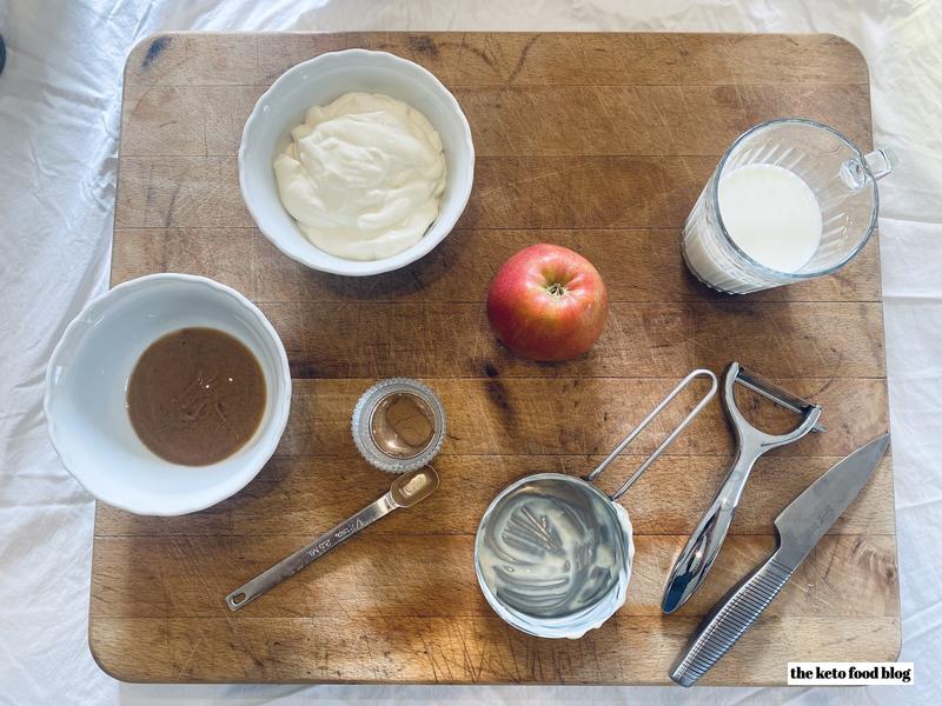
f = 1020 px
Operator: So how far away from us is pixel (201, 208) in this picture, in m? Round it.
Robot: It's 0.66 metres away.
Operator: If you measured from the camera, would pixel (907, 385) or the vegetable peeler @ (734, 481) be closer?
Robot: I'd say the vegetable peeler @ (734, 481).
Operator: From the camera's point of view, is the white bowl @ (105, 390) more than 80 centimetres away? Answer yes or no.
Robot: no
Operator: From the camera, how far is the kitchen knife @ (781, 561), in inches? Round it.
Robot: It's roughly 25 inches from the lens.
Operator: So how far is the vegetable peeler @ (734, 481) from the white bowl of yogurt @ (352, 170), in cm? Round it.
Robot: approx 30 centimetres
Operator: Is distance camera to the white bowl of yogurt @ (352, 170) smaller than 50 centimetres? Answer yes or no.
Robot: no
